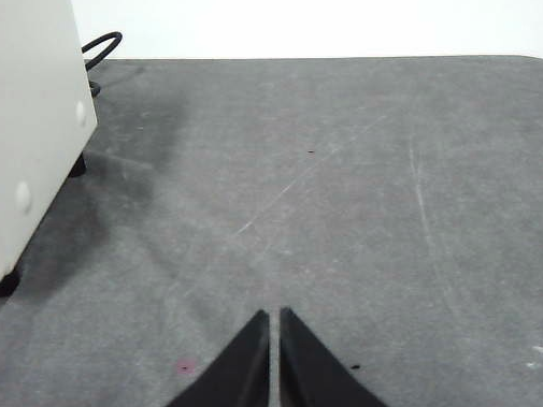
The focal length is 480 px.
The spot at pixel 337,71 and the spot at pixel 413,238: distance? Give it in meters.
My estimate is 0.356 m.

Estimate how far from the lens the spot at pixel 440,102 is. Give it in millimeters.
It's 543 mm away.

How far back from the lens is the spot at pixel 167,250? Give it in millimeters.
About 324 mm.

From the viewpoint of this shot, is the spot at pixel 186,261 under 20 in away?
yes

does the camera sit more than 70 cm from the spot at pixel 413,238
no

